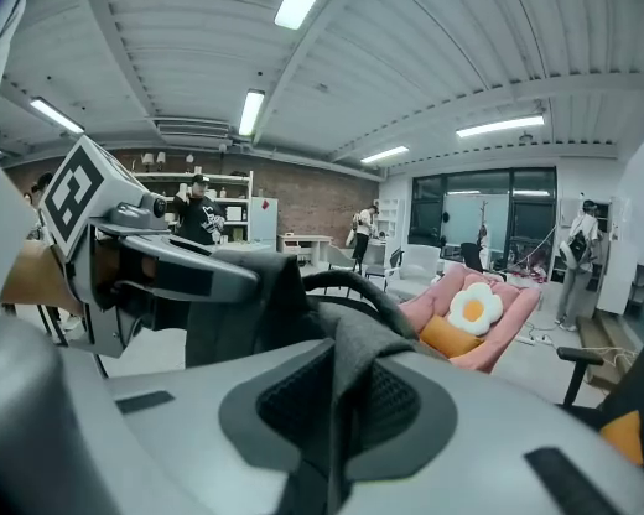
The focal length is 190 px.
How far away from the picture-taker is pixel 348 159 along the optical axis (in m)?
4.672

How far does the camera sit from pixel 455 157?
10.974 ft

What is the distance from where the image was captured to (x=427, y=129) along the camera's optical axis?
2.586 meters

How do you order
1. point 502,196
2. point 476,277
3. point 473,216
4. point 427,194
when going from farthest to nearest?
point 427,194
point 473,216
point 502,196
point 476,277

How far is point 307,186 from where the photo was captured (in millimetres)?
4610

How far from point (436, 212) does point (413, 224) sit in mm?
822

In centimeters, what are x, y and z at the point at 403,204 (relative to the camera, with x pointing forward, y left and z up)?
(476.2, -223.6, 146.7)

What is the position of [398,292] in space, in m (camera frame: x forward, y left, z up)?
(1.916, -0.823, -0.393)

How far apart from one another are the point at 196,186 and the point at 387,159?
14.637ft

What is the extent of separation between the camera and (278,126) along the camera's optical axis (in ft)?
10.330

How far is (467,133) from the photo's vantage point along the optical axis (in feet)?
5.966

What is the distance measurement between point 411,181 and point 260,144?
13.369ft

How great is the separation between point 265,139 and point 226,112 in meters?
1.256

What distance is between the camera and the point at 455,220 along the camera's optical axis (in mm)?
3897

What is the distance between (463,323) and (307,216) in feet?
14.217

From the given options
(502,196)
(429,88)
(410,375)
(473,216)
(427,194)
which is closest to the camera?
(410,375)

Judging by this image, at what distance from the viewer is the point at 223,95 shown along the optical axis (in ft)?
6.833

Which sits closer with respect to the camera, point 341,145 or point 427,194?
point 341,145

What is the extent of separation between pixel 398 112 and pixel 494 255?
3524 millimetres

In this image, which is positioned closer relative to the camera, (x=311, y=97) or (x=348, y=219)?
(x=311, y=97)

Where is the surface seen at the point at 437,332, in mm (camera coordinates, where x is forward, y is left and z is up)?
(920, -656, -443)

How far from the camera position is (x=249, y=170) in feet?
12.826
